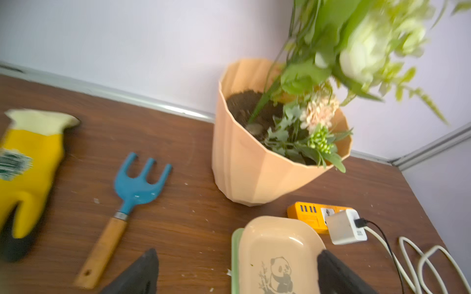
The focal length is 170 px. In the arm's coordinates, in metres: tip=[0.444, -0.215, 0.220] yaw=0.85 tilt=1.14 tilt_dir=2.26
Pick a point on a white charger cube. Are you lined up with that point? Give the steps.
White charger cube: at (344, 232)
Spot straight below the gripper: (192, 277)
Offset right in the image ≈ 0.243 m
Offset up in the image ≈ 0.062 m
Image right, in the arm's axes = (cos(yaw), sin(yaw)) = (cos(0.85), sin(0.85)) = (0.660, 0.751)
Image up, in the arm's axes = (-sin(yaw), cos(yaw)) = (-0.751, 0.660)
Move = offset right * image right + offset up * image up = 0.243 * (0.660, 0.751) + 0.062 * (-0.751, 0.660) = (0.114, 0.223) m
New position = tip + move = (0.444, -0.215) + (0.114, 0.223) = (0.558, 0.008) m
Distance to move = sqrt(0.114^2 + 0.223^2) = 0.250 m
Lined up (within 0.02 m)? 0.250 >= 0.02, so no
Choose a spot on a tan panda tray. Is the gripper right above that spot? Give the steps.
Tan panda tray: at (280, 246)
Spot straight below the gripper: (192, 277)
Offset right in the image ≈ 0.137 m
Offset up in the image ≈ 0.041 m
Image right, in the arm's axes = (cos(yaw), sin(yaw)) = (cos(0.85), sin(0.85)) = (0.660, 0.751)
Image up, in the arm's axes = (-sin(yaw), cos(yaw)) = (-0.751, 0.660)
Move = offset right * image right + offset up * image up = 0.137 * (0.660, 0.751) + 0.041 * (-0.751, 0.660) = (0.060, 0.130) m
New position = tip + move = (0.444, -0.215) + (0.060, 0.130) = (0.504, -0.085) m
Distance to move = sqrt(0.060^2 + 0.130^2) = 0.143 m
Lined up (within 0.02 m)? 0.143 >= 0.02, so no
